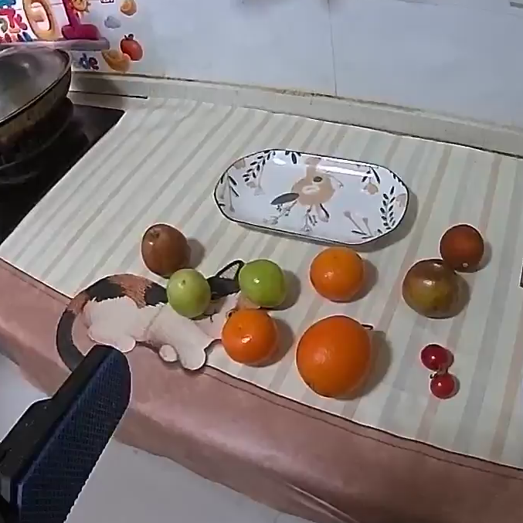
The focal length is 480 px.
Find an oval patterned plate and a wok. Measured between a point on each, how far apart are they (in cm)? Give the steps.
Oval patterned plate: pixel (345, 202), depth ≈ 67.1 cm
Wok: pixel (15, 86), depth ≈ 70.9 cm
Difference in the image plane ≈ 62.7 cm
Depth difference = 70.9 - 67.1 = 3.8 cm
Straight-line distance = sqrt(difference in the image plane^2 + depth difference^2) = sqrt(62.7^2 + 3.8^2) = 62.8 cm
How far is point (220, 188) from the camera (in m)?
0.682
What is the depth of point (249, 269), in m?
0.553
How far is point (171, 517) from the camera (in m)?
1.014
